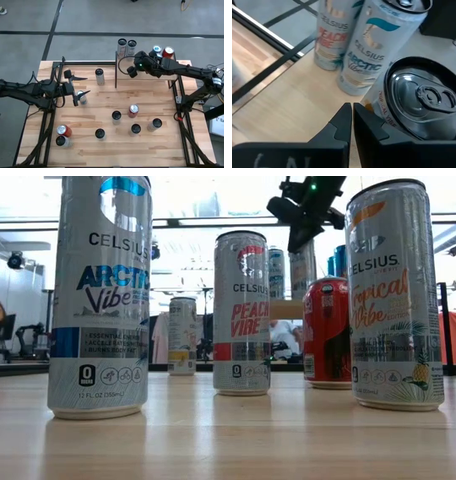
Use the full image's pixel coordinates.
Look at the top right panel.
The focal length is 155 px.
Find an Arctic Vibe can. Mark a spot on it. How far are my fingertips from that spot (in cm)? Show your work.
Where the fingertips would meet: pixel (355, 110), depth ≈ 10.9 cm
Arctic Vibe can: pixel (379, 47), depth ≈ 15.2 cm
Ahead = object depth − fingertip depth = 15.2 − 10.9 = 4.3 cm
Right of the fingertips ≈ 2.8 cm
Down from the fingertips ≈ -5.4 cm
Straight-line distance = √(ahead² + right² + down²) = √(4.3² + 2.8² + (-5.4)²) = 7.4 cm
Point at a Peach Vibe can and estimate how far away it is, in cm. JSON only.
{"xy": [331, 33], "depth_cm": 19.2}
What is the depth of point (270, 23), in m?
1.616
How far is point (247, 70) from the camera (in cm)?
39.1
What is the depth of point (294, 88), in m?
0.237
